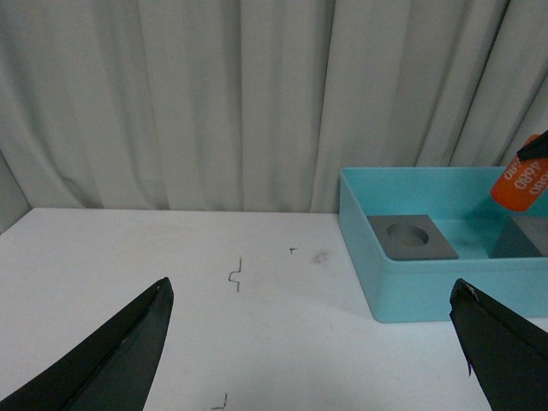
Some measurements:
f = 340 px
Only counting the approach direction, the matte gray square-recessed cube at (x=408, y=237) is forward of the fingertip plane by 11.1 in.
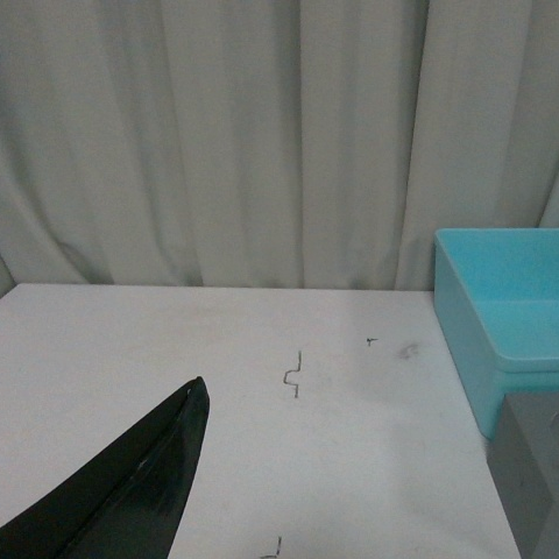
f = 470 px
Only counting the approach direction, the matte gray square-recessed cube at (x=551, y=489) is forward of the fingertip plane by 4.0 in.
